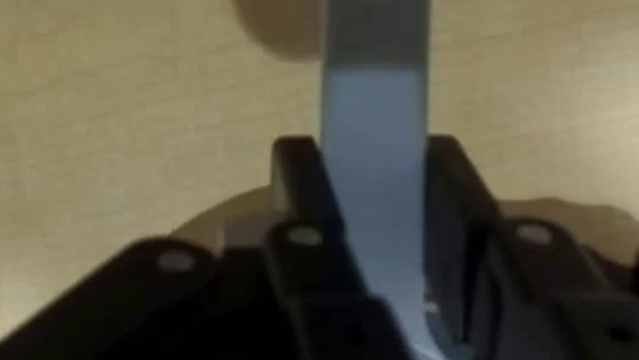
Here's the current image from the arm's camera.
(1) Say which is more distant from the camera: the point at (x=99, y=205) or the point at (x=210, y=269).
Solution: The point at (x=99, y=205)
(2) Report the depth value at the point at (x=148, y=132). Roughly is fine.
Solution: Around 0.28 m
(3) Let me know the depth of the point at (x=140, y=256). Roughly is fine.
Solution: Around 0.12 m
